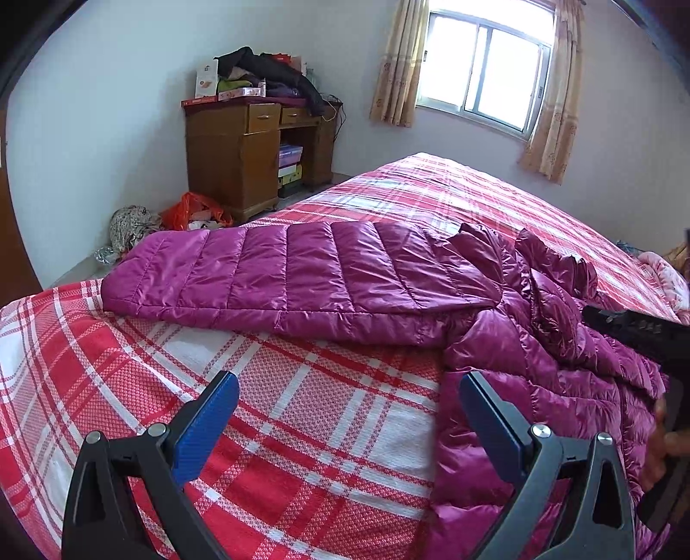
How far from the camera would you say the spot at pixel <553, 193> is?
a: 18 in
b: 58 in
c: 32 in
d: 105 in
-> b
Which has the larger distance to the camera, the spot at pixel <534, 361> or the spot at pixel <484, 473>?
a: the spot at pixel <484, 473>
b: the spot at pixel <534, 361>
-> b
How far off is the spot at pixel <378, 114> from whoever took this picture?
a: 41 in
b: 105 in
c: 66 in
-> c
Depth of the spot at pixel <193, 145> from the viewer?
a: 25 in
b: 13 in
c: 6 in
d: 50 in
-> d
what is distance of the spot at pixel <416, 314> to the camera
a: 2 in
b: 4 in
c: 1 in
d: 8 in
-> d
In this picture, how far from the camera is the spot at pixel <421, 311>?
a: 8 in
b: 4 in
c: 2 in
-> a
